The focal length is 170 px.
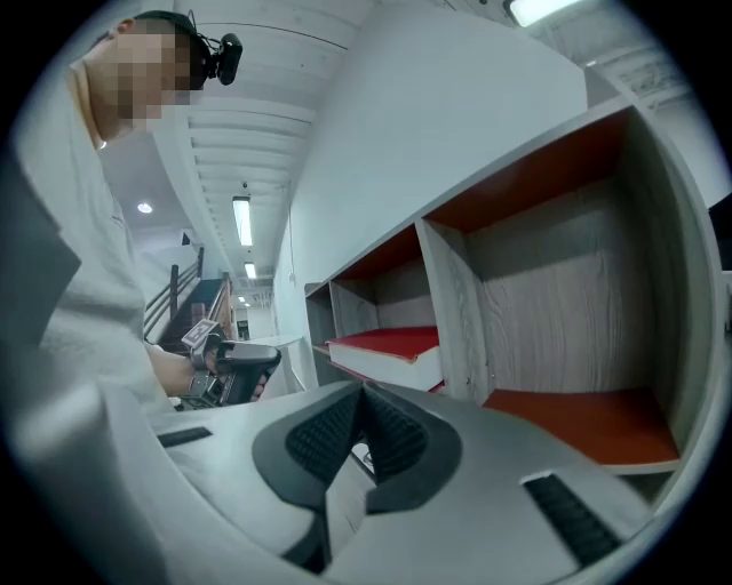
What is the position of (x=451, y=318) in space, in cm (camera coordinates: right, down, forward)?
(9.8, 3.2, 18.3)

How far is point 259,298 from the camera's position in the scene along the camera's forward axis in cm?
466.0

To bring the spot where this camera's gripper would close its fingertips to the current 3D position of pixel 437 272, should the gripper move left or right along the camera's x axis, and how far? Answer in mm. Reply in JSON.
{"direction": "right", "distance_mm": 88}

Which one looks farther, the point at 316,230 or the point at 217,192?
the point at 217,192

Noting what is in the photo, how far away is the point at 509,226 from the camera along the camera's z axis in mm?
204

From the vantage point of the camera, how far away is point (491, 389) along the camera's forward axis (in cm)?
21.7

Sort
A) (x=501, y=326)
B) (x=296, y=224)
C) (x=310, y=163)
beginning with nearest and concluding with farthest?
(x=501, y=326) < (x=310, y=163) < (x=296, y=224)

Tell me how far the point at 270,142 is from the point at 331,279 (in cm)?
180.5

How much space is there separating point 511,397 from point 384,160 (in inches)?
23.86

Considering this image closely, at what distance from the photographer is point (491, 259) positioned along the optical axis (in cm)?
23.3

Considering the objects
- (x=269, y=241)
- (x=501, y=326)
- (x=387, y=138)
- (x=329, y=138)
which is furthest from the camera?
(x=269, y=241)

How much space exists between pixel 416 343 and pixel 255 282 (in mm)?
5168

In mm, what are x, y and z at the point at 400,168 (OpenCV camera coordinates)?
(91, -310, 379)

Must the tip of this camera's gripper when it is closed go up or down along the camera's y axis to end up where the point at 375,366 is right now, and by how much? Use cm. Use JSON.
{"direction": "down", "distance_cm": 5.0}

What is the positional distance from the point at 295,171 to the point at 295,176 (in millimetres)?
91

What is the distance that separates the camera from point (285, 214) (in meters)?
2.005

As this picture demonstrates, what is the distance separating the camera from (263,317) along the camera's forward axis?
465.9cm

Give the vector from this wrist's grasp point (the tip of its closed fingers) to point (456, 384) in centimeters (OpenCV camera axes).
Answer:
(11.2, 5.5, 6.4)

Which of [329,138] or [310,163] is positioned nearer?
[329,138]

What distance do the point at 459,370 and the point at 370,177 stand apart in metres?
0.563

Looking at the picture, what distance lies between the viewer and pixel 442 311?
179 millimetres

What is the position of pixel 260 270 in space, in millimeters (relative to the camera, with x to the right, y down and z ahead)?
(-2786, -542, 4153)

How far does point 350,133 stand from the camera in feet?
1.891

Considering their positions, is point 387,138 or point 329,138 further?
point 329,138

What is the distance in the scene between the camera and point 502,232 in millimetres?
213

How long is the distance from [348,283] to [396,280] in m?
0.130

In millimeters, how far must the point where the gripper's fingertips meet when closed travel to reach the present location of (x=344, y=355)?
212
